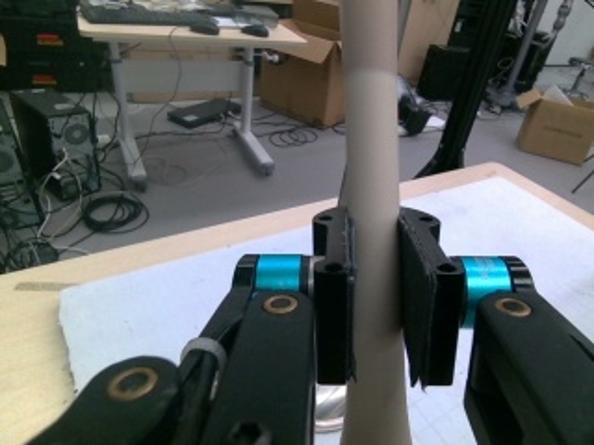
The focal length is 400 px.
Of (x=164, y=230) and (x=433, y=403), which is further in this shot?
(x=164, y=230)

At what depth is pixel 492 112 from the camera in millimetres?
3400

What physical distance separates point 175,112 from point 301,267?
98.10 inches

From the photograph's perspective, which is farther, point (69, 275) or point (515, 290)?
point (69, 275)

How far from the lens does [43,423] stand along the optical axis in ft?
1.160

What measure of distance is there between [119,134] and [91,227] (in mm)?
545

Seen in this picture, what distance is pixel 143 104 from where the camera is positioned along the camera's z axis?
2496 mm

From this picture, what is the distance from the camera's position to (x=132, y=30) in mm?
1418

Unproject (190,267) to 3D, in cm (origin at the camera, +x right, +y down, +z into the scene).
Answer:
(-12.8, 5.5, 50.2)

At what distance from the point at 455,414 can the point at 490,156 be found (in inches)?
102.07

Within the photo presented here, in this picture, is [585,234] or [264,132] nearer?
[585,234]

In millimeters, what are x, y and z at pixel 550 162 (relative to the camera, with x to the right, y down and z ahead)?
(1780, -425, 2666)

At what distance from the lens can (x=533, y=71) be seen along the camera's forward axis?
360.4cm

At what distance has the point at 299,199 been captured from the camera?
1860 millimetres

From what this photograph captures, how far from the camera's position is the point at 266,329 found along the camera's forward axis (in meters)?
0.065

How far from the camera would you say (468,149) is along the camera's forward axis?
8.796ft

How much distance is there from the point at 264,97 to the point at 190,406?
2.807 meters
